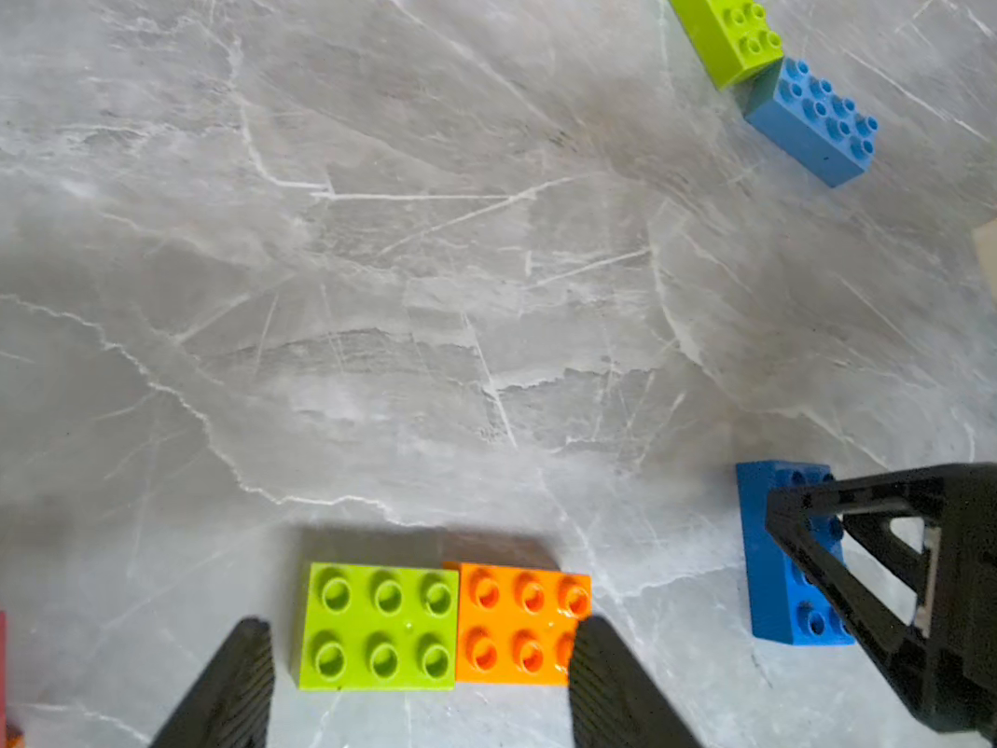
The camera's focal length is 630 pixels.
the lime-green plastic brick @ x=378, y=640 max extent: 1.8 in
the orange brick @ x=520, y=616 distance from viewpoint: 8.0 in
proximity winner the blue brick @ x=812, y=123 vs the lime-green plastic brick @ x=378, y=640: the lime-green plastic brick
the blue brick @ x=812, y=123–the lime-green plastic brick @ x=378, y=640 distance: 12.0 in
